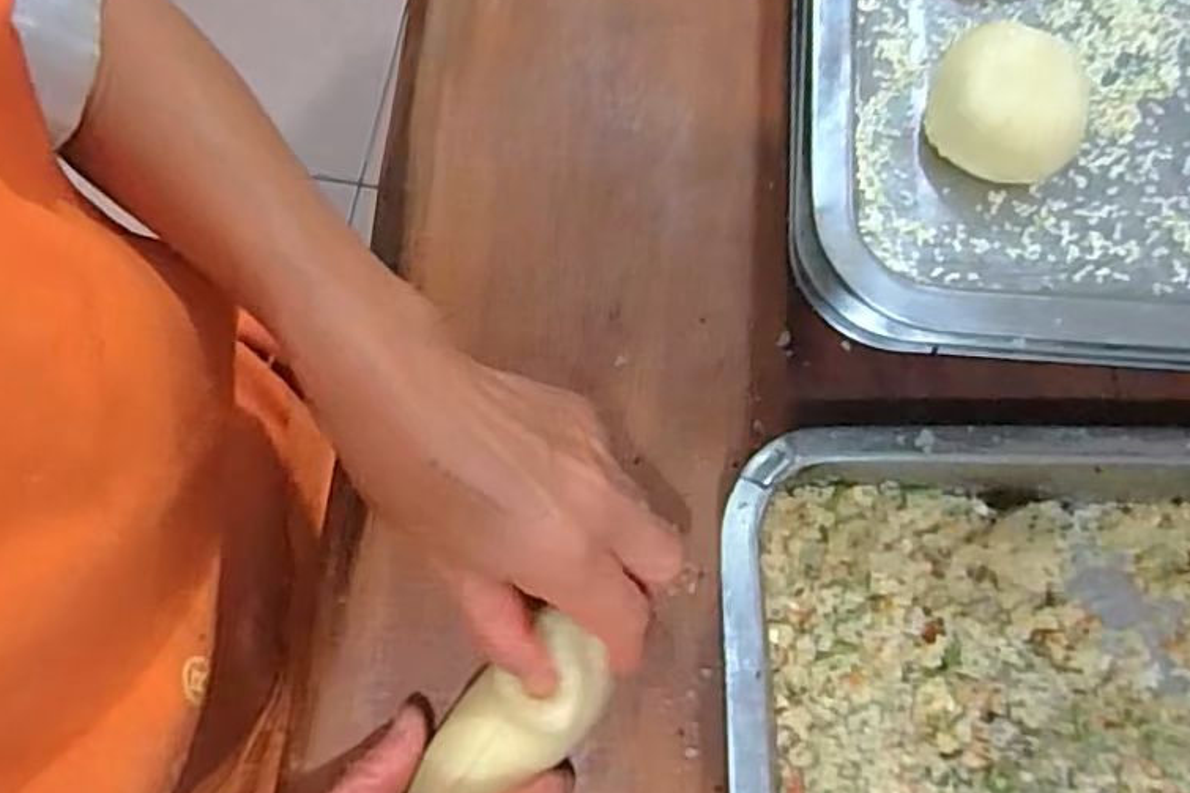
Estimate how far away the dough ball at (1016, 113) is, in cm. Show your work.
Opposite edges: (925, 104), (1089, 103)
Physical size ≈ 5.6 cm
Apparent size = √((1089 − 925)² + (104 − 103)²) = 164 px
Focal length ≈ 880 px
Depth = focal length × physical size ÷ apparent size = 880 × 5.6 ÷ 164 = 30.0 cm
